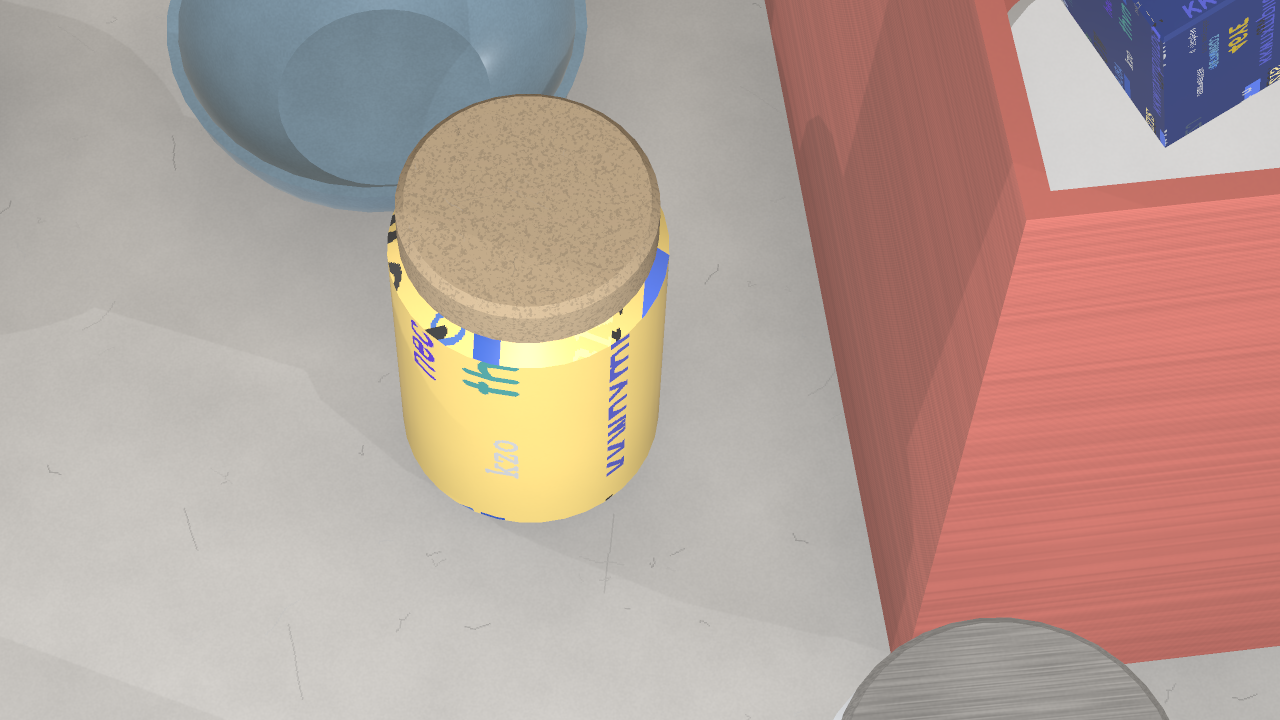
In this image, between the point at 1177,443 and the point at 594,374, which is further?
the point at 594,374

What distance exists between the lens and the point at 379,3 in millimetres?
795

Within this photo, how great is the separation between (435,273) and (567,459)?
0.247 ft

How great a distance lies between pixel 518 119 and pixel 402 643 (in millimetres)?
139

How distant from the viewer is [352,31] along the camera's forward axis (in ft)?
2.596

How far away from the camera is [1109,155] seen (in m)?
0.656

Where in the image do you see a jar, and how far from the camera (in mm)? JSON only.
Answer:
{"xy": [529, 306], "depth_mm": 631}

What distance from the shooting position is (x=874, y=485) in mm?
706

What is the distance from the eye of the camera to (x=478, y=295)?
2.074 feet

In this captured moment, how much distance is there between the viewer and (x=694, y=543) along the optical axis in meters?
0.721

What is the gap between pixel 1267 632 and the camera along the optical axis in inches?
27.67

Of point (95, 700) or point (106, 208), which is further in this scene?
point (106, 208)

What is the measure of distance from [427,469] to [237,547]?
5.2cm

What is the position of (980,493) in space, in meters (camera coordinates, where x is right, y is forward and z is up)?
(0.073, 0.610, -0.029)

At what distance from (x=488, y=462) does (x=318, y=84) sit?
0.146 metres

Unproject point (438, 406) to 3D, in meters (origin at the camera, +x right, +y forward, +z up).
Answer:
(-0.048, 0.679, -0.011)

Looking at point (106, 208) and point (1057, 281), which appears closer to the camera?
point (1057, 281)

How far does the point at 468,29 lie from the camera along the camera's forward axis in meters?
0.790
